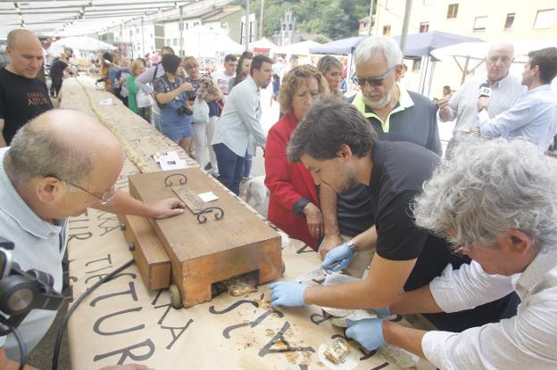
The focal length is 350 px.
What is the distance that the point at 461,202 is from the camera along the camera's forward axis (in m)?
0.78

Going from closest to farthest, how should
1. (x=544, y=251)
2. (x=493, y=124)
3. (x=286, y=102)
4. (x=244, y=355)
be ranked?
1. (x=544, y=251)
2. (x=244, y=355)
3. (x=286, y=102)
4. (x=493, y=124)

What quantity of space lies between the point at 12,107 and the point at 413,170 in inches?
112

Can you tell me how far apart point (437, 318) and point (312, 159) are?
0.78 m

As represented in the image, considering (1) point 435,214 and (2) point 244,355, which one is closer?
(1) point 435,214

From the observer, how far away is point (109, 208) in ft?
4.83

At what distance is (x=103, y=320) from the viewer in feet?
3.79

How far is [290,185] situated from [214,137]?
5.31ft

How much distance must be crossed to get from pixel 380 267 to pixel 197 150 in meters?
4.13

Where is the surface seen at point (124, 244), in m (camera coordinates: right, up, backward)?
(-0.72, -0.28, -1.65)

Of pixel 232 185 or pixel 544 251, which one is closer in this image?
pixel 544 251

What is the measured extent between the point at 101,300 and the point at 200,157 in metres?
3.70

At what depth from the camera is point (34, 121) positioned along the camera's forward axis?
0.90 m

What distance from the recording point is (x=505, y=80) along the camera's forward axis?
343 centimetres

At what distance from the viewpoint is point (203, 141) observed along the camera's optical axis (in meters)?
4.85

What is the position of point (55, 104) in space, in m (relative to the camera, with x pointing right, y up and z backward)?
(-5.36, 1.93, -8.42)

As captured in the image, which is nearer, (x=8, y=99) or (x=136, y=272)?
(x=136, y=272)

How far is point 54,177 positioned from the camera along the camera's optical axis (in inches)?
34.5

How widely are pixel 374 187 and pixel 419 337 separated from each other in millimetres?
464

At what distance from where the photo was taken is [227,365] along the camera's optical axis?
99 cm

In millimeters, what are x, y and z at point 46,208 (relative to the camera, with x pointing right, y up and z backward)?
(-613, -61, -927)

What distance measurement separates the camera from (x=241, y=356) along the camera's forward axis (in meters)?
1.02

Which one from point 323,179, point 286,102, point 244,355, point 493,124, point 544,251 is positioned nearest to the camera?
point 544,251
